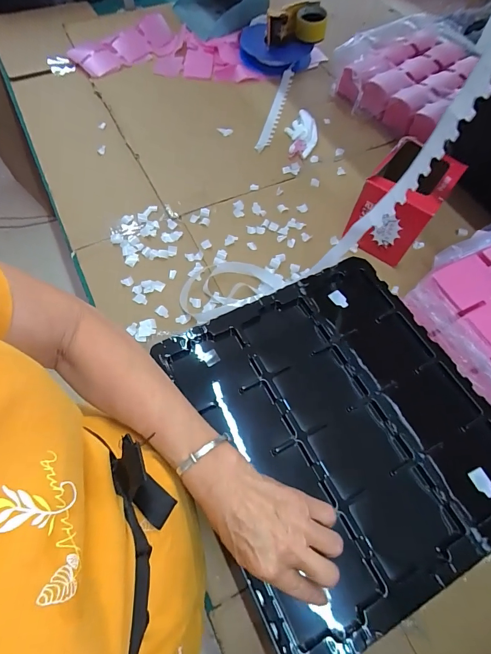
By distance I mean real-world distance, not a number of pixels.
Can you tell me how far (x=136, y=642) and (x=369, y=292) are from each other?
0.45 m

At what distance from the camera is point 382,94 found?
2.905ft

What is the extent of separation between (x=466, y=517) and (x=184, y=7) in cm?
153.7

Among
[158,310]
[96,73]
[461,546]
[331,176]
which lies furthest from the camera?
[96,73]

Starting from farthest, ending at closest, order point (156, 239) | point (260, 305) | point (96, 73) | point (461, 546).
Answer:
point (96, 73) > point (156, 239) > point (260, 305) > point (461, 546)

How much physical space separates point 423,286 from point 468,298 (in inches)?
2.65

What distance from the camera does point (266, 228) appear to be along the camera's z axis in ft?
2.37

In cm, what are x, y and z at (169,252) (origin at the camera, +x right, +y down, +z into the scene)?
(-14.7, -14.5, 68.2)

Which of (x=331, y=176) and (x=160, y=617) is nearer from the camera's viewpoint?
(x=160, y=617)

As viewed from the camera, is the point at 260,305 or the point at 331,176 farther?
the point at 331,176

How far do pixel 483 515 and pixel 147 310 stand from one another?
553 mm

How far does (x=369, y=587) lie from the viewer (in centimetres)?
35.0

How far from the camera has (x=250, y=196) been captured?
762 mm

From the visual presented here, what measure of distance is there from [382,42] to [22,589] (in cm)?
129.9

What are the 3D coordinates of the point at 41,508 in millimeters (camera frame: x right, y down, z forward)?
(-99, 88, 171)

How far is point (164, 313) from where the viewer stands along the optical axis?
62.3 centimetres

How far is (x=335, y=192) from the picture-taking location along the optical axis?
770 millimetres

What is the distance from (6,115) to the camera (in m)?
1.20

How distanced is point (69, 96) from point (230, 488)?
1157mm

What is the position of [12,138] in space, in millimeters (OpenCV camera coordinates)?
(-846, -687, 1281)

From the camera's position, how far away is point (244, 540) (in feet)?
1.01

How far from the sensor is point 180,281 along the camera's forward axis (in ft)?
2.14

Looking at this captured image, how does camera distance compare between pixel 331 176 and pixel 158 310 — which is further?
pixel 331 176
